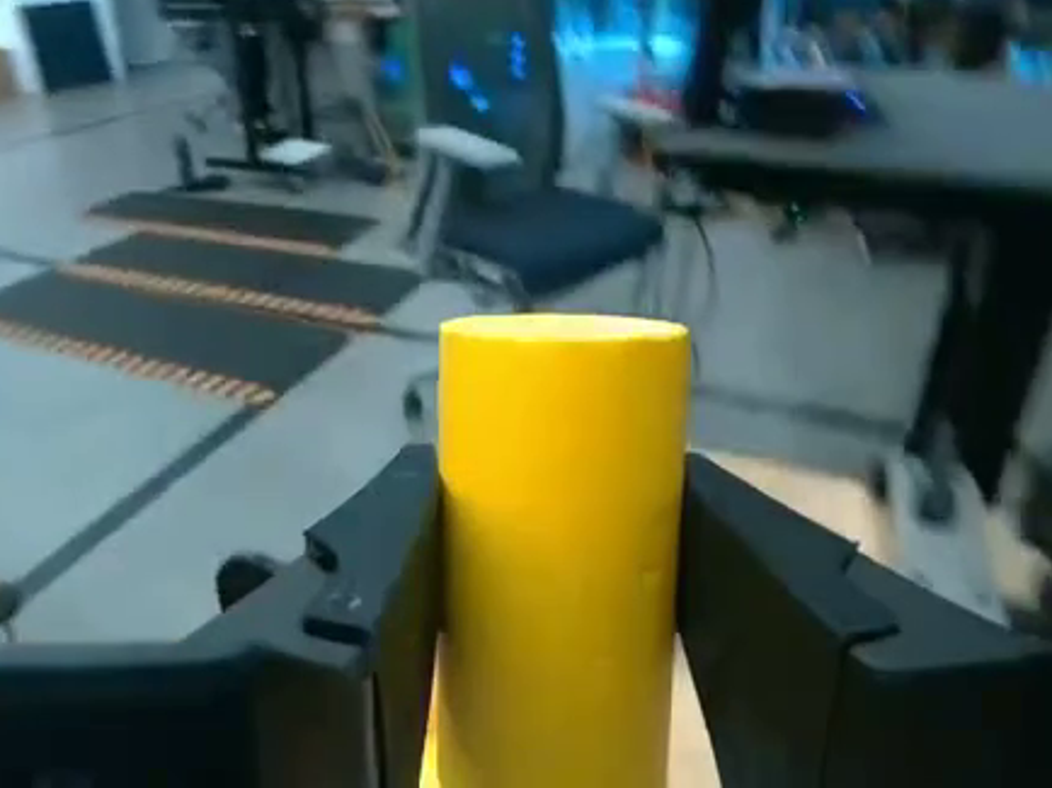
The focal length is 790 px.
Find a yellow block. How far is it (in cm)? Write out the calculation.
Pixel: (561, 384)
Endpoints: (448, 551), (676, 552)
Size in the image = sqrt((676 - 448)**2 + (552 - 551)**2) = 228 px
Real size ~ 2.5 cm
Depth = focal length * real size / size in the image = 790 * 2.5 / 228 = 8.7 cm
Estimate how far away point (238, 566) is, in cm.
43.2
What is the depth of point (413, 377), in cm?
227.1
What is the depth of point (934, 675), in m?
0.05
